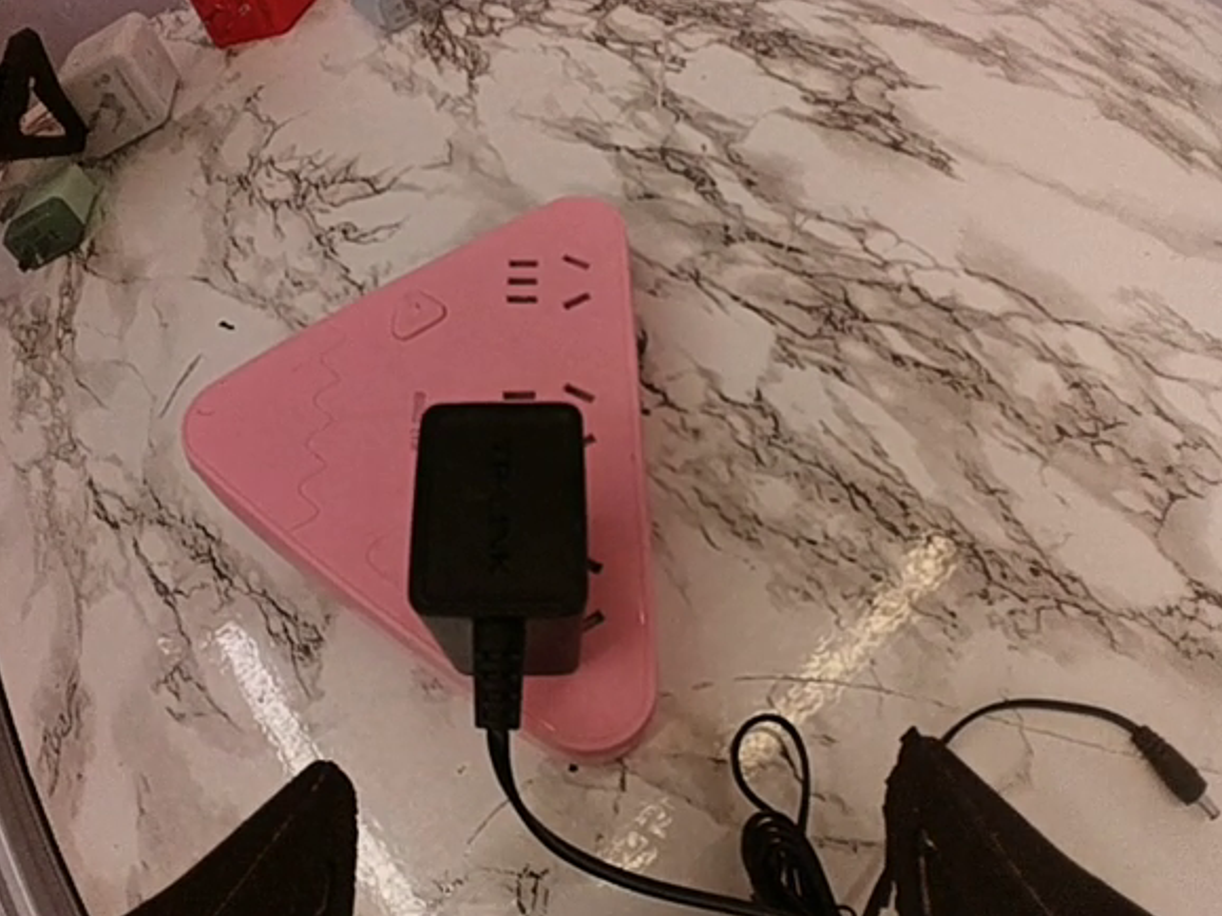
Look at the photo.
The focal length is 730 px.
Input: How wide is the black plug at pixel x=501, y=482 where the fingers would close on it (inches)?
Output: 1.0
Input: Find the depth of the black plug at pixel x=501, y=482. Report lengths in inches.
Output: 4.3
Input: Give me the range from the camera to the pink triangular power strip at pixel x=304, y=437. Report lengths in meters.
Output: 0.162
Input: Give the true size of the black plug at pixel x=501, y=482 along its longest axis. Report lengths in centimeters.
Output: 4.9
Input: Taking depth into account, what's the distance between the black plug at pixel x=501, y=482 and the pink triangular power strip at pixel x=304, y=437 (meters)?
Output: 0.077
